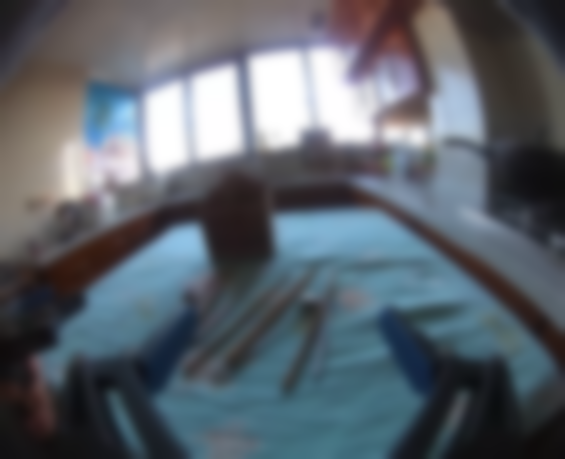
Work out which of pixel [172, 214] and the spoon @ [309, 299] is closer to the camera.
The spoon @ [309, 299]

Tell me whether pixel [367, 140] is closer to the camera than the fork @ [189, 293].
Nope

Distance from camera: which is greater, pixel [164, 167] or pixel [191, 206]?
Pixel [164, 167]

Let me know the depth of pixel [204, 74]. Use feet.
5.7 ft

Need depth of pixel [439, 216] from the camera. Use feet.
1.3 ft

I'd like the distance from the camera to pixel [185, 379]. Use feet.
0.6 ft

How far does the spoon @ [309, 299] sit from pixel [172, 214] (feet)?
5.1 ft

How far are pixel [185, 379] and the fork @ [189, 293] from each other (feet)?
0.5 ft

